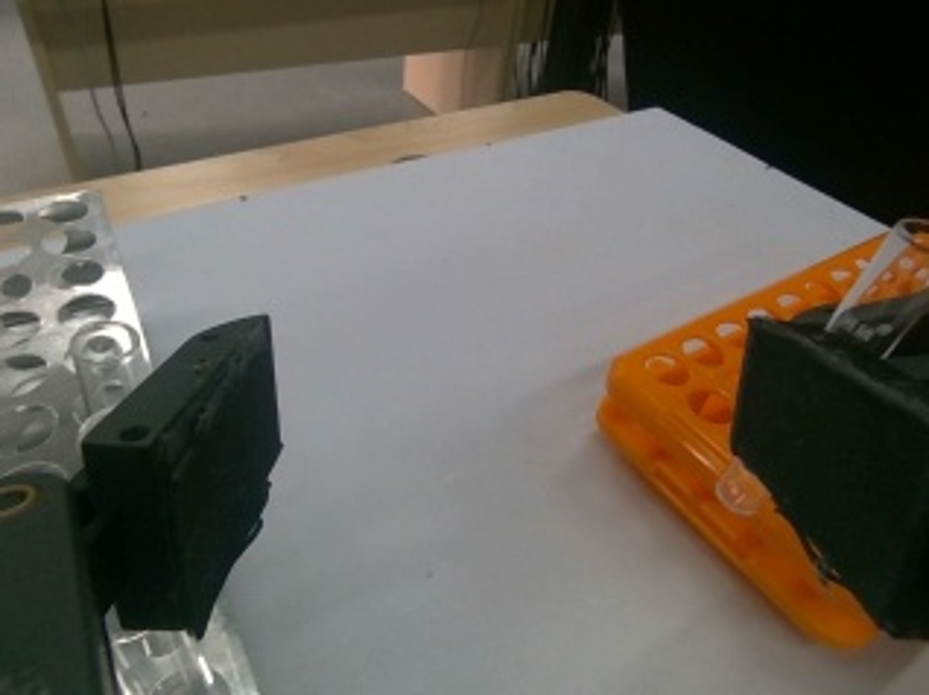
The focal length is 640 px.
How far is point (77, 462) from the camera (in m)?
0.171
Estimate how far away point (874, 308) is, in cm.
14.8
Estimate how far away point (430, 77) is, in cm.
208.3
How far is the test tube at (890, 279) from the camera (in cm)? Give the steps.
Physical size ≈ 1.5 cm
Edges: (871, 263), (925, 308)
Apparent size = √((925 − 871)² + (308 − 263)²) = 70 px
Distance = focal length × physical size / apparent size = 640 × 1.5 / 70 = 13.7 cm
